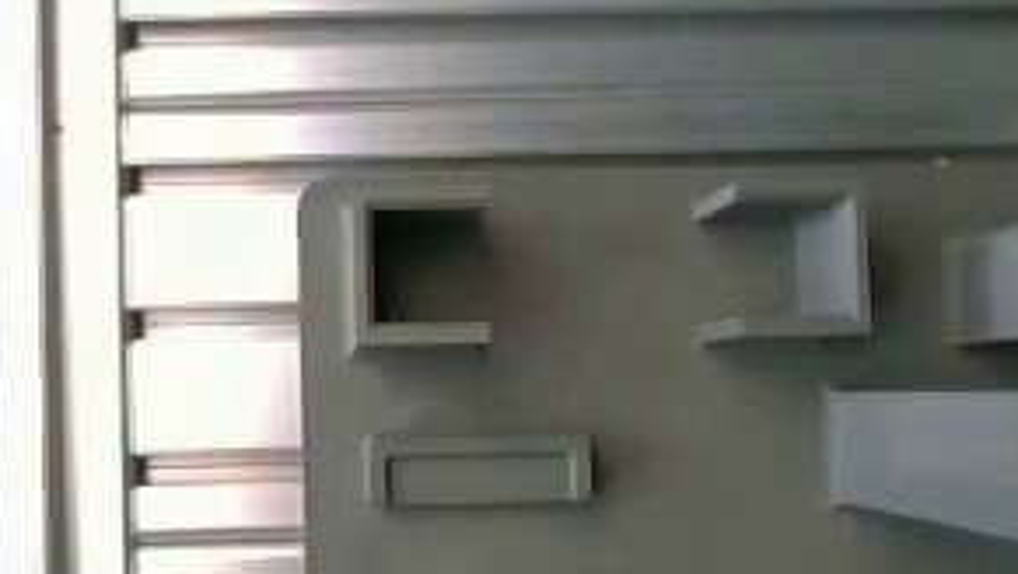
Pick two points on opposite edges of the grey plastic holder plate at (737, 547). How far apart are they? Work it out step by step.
Physical size ~ 18.6 cm
Endpoints: (309, 558), (991, 541)
Size in pixels = sqrt((991 - 309)**2 + (558 - 541)**2) = 682 px
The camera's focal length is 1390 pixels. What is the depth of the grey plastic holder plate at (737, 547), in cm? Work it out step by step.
Depth = focal length * physical size / size in pixels = 1390 * 18.6 / 682 = 37.9 cm
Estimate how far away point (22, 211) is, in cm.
38.1
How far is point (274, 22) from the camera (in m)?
0.39
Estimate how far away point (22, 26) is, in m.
0.38
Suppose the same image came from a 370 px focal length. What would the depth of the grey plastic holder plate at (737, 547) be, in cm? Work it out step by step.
Depth = focal length * physical size / size in pixels = 370 * 18.6 / 682 = 10.1 cm
